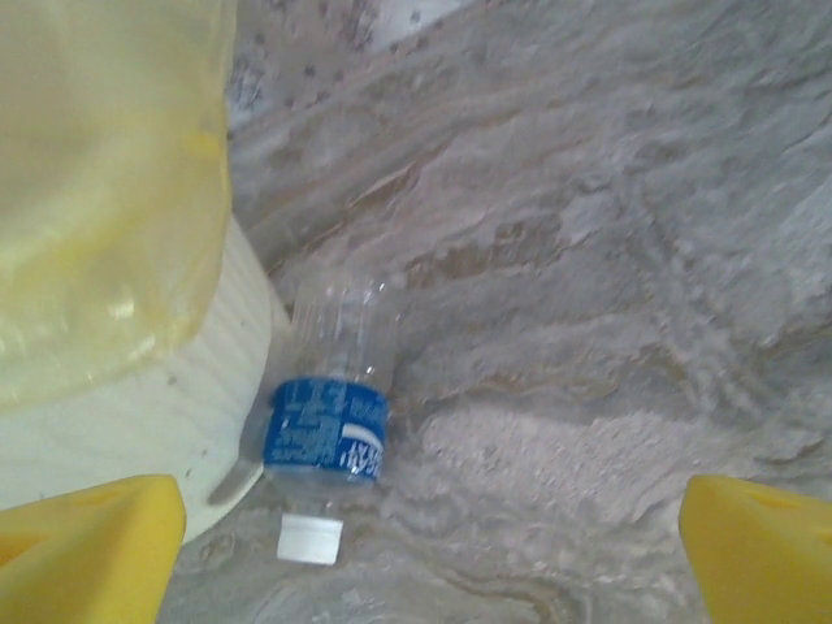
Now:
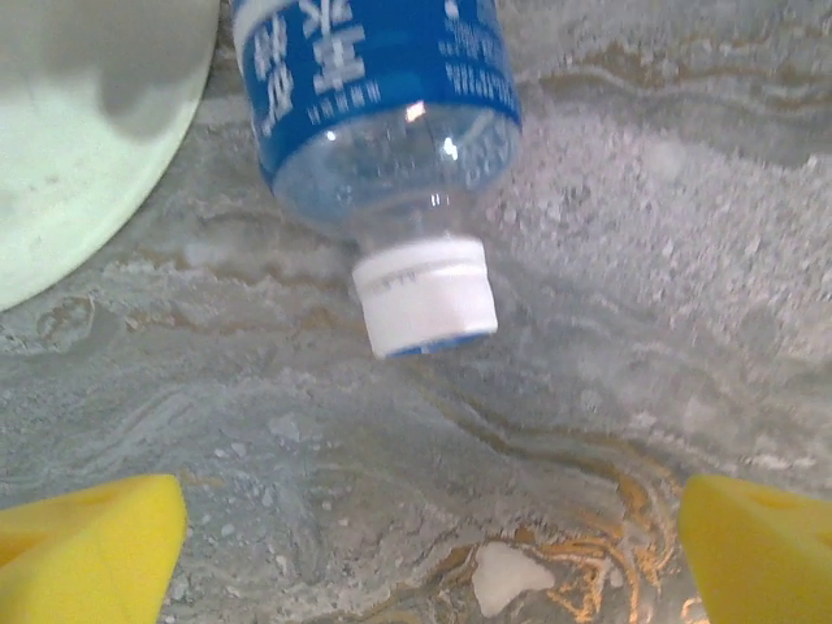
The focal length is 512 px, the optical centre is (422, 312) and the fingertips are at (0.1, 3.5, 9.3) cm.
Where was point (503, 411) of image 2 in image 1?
[469, 570]
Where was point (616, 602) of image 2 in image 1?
out of view
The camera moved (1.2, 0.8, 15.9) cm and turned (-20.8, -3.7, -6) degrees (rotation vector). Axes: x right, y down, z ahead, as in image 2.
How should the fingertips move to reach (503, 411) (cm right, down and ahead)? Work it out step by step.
In image 1: (469, 570)
Lens distortion: small, but the shift is too small to rely on once the turn is undone
Estimated depth ≈ 14.5 cm
Right of the camera = (x - centre x) × depth / focal length = (503 - 422) × 14.5 / 512 = 2.3 cm
Down from the camera = (y - centre y) × depth / focal length = (411 - 312) × 14.5 / 512 = 2.8 cm
From the fingertips = (right, down, depth) - fingertips = (2.3, 2.8, 14.5) - (0.1, 3.5, 9.3) = (2.2, -0.7, 5.2) cm
Between the fingers? no
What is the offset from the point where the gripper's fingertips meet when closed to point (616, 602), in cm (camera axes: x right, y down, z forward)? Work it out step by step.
In image 1: out of view, so can't triangulate
Estimated depth ≈ 13.4 cm
Right of the camera ≈ 5.2 cm
Down from the camera ≈ 7.7 cm
From the fingertips = (right, down, depth) - fingertips = (5.2, 7.7, 13.4) - (0.1, 3.5, 9.3) = (5.1, 4.2, 4.1) cm
Between the fingers? no
